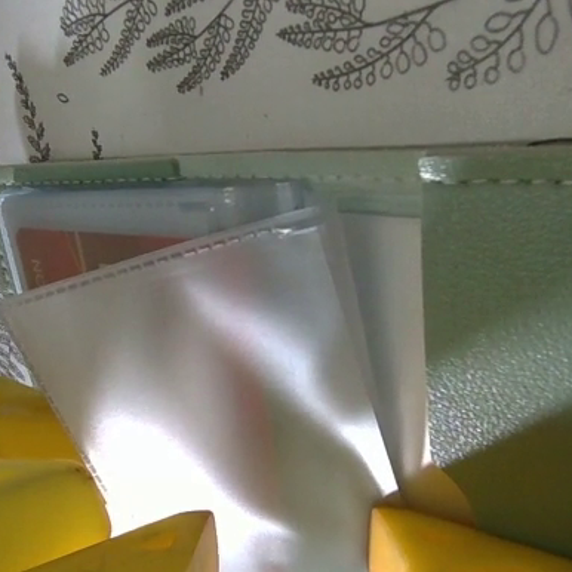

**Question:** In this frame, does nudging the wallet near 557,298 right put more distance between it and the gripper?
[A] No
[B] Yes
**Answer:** B

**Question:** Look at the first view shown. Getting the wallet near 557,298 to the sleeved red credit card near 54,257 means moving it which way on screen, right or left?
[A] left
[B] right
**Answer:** A

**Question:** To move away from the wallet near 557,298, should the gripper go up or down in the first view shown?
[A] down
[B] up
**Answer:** A

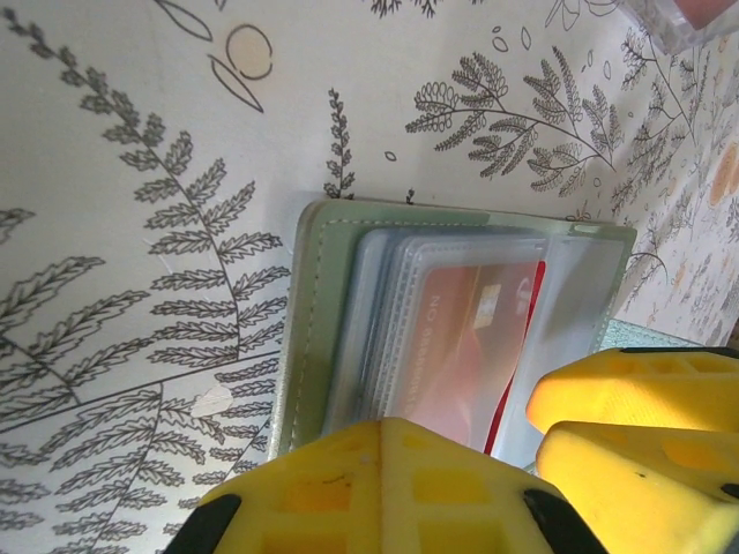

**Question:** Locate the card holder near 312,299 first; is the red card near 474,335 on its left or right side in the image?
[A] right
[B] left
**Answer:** A

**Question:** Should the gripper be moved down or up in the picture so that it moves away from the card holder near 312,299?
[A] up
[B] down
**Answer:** B

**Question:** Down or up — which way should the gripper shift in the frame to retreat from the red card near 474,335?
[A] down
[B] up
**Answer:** A

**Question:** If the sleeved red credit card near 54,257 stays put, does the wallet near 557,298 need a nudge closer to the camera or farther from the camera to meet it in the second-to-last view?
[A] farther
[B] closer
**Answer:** A

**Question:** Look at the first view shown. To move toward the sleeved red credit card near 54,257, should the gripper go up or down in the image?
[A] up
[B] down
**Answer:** A

